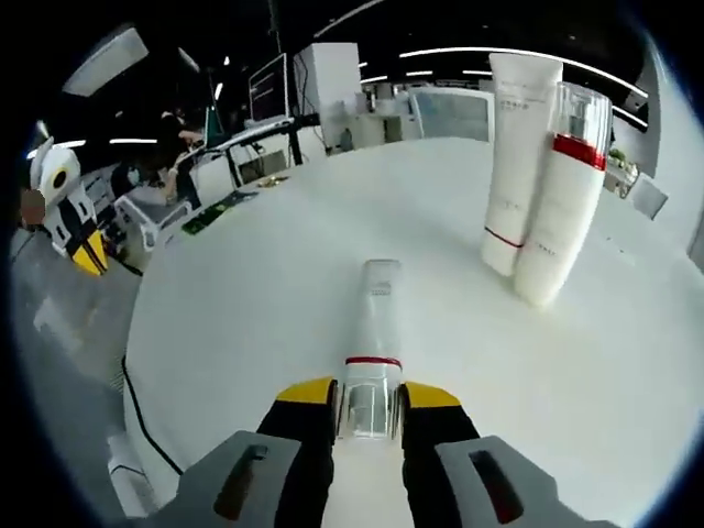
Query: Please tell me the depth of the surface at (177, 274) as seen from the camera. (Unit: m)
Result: 0.228 metres
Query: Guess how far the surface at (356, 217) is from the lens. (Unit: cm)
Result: 27.6 centimetres
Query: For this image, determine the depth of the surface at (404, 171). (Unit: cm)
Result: 41.5 centimetres
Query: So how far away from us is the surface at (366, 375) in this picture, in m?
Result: 0.101 metres
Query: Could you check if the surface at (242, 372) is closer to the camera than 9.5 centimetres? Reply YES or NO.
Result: NO
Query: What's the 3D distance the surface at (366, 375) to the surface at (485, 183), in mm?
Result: 394 millimetres
